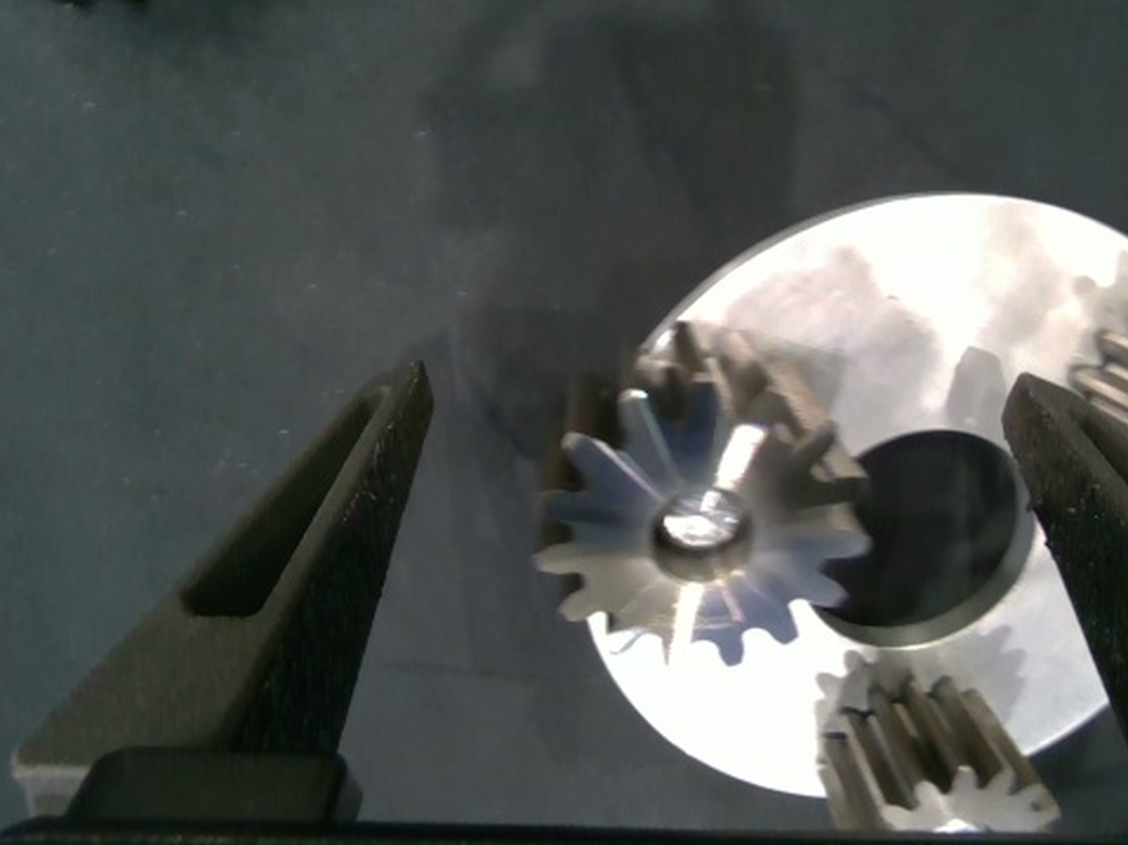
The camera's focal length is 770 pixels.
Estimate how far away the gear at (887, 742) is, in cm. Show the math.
Actual size ≈ 4.0 cm
Edges: (819, 742), (1012, 744)
Apparent size = √((1012 - 819)² + (744 - 742)²) = 193 px
Depth = focal length × actual size / apparent size = 770 × 4.0 / 193 = 16.0 cm
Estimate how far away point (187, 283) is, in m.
0.134
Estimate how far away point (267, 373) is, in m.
0.141
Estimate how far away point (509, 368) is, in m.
0.145
